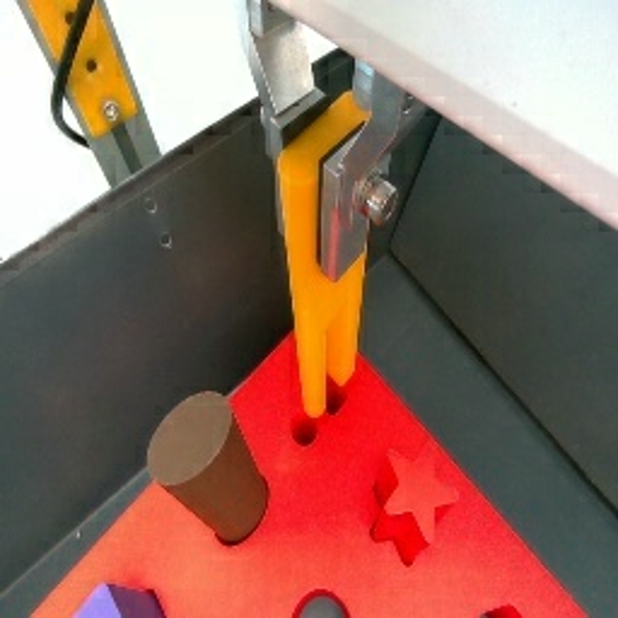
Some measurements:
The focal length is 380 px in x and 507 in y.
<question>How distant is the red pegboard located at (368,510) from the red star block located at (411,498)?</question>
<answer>5.4 cm</answer>
